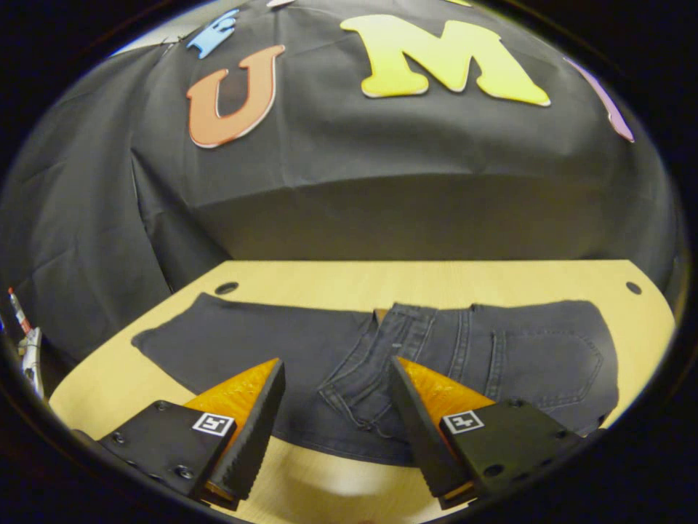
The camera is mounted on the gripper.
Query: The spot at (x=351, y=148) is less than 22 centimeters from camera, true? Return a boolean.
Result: false
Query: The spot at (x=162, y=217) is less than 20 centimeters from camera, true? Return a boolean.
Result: false
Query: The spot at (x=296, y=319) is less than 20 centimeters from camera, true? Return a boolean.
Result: false
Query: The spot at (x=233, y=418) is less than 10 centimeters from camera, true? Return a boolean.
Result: true
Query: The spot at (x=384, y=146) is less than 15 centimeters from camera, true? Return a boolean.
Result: false
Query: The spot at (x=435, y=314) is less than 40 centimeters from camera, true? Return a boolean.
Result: true
